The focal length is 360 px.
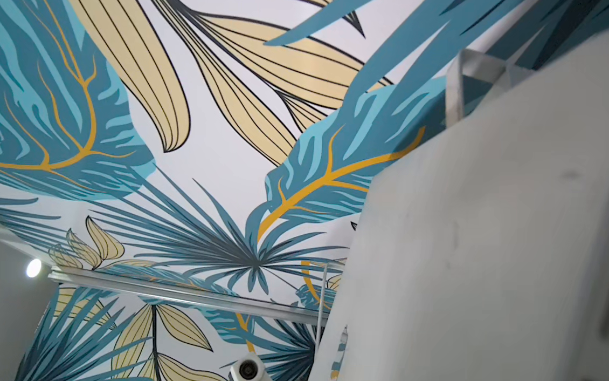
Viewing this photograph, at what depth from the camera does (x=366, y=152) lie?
353mm

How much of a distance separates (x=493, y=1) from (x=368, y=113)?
12.4 centimetres

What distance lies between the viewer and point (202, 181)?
18.77 inches

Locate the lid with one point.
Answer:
(488, 292)

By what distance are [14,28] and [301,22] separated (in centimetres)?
23.2

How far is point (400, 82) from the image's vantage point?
0.270 m

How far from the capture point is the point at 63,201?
621mm

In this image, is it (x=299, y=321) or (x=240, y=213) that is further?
(x=299, y=321)

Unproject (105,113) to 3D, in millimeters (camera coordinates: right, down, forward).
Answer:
(-192, -69, 397)

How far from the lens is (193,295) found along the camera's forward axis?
0.983m

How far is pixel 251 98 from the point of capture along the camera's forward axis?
328mm

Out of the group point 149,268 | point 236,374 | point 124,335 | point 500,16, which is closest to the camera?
point 500,16

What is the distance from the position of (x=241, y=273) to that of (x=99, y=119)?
469 mm

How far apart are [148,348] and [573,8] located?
3.368 ft

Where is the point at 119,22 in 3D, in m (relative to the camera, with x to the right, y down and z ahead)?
(-0.129, -0.111, 0.292)

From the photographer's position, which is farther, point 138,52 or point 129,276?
point 129,276

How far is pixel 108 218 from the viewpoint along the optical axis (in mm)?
657

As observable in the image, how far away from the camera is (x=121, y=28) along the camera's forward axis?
0.974ft
